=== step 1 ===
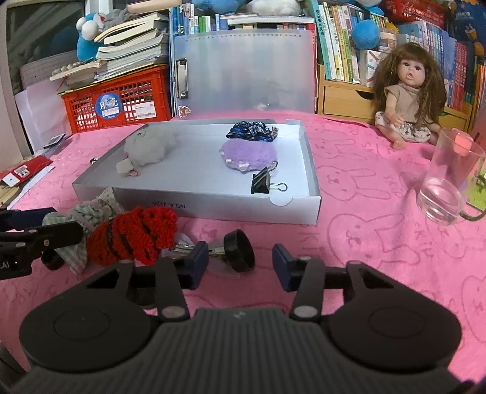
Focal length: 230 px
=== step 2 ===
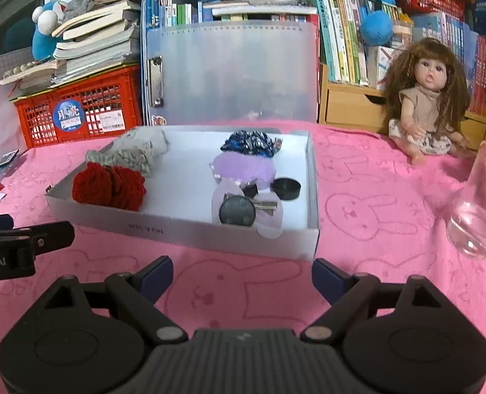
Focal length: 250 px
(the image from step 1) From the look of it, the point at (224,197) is 8.1 inches from the camera.
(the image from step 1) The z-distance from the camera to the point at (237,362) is 1.5 inches.
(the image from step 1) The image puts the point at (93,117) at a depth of 21.7 inches.
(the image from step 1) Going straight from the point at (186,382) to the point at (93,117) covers 28.6 inches.
